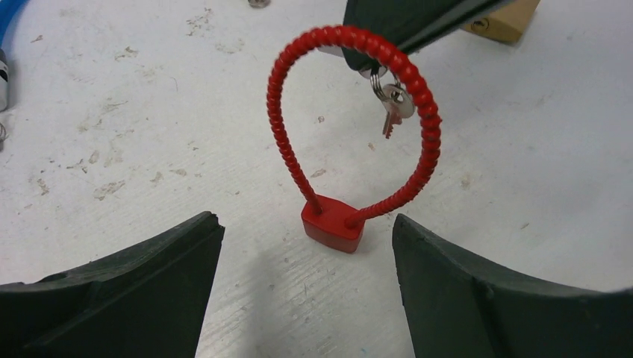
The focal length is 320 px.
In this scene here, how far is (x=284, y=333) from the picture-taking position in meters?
0.179

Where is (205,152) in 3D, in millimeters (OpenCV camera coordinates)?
(-79, -22, 233)

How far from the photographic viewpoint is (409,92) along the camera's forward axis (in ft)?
0.270

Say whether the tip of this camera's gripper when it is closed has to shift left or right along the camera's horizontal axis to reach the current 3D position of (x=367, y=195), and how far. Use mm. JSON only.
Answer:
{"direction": "right", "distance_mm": 40}

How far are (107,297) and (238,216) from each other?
0.140 m

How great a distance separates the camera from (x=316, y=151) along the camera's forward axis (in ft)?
0.748

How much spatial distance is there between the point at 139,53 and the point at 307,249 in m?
0.231

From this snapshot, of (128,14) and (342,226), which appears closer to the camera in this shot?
(342,226)

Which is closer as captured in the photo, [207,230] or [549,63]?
[207,230]

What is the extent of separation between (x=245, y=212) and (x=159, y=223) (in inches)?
2.27

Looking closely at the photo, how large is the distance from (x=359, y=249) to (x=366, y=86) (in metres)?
0.127

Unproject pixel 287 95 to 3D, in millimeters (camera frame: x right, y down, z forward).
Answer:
(-21, -68, 251)

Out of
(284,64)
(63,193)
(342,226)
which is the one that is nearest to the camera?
(284,64)

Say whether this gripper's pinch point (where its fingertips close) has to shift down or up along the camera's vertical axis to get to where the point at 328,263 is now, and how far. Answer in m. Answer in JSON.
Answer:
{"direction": "down", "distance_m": 0.032}

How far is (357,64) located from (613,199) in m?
0.206

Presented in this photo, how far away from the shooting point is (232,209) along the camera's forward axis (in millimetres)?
213

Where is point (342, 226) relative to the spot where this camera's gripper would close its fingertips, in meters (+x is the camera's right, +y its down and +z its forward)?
(0.020, 0.006, 0.021)

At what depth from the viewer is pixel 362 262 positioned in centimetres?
19.3

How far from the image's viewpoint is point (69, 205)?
22.1 cm

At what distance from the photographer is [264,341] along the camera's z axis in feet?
0.584

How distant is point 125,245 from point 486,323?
0.211 meters

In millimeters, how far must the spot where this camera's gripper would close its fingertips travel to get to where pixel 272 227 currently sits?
61

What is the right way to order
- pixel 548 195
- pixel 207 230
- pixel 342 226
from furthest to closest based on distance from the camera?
pixel 548 195, pixel 342 226, pixel 207 230

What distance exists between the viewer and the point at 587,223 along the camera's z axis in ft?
0.640

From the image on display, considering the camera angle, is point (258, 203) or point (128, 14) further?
point (128, 14)

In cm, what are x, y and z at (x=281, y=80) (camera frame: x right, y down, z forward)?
(-1.1, -3.4, 10.8)

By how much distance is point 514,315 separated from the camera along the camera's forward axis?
55 millimetres
